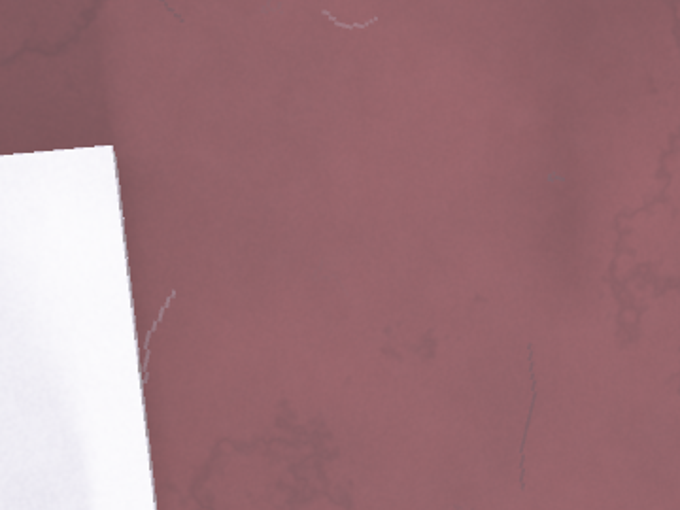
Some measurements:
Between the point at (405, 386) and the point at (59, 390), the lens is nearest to the point at (59, 390).
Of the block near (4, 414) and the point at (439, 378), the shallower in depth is the block near (4, 414).
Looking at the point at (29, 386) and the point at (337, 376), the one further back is the point at (337, 376).
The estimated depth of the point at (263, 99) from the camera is 17.1 cm.
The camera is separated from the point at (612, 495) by 18.3 cm.
